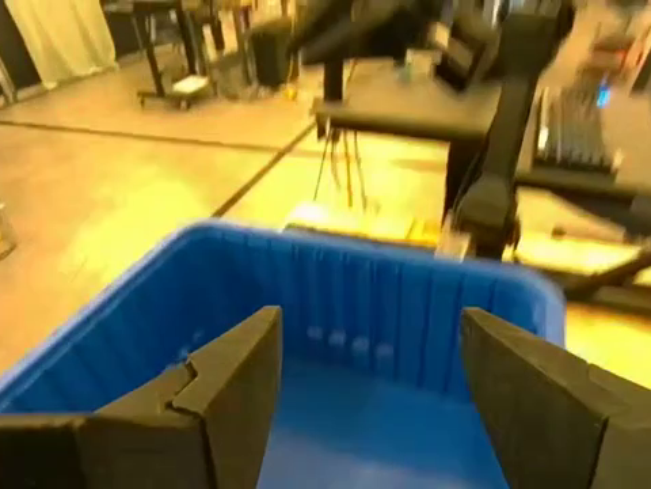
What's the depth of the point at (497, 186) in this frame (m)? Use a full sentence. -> The camera is separated from the point at (497, 186) by 0.617 m.
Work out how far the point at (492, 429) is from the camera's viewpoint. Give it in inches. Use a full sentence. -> From the viewpoint of this photo, the point at (492, 429) is 3.4 in away.
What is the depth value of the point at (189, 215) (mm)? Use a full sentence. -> The point at (189, 215) is at a depth of 2654 mm.
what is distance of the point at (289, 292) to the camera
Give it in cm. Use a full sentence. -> The point at (289, 292) is at a depth of 56.0 cm.
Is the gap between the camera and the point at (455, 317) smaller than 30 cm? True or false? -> false
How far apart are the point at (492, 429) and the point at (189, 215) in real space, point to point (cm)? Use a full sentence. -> The direct distance between the point at (492, 429) and the point at (189, 215) works out to 271.3 cm.
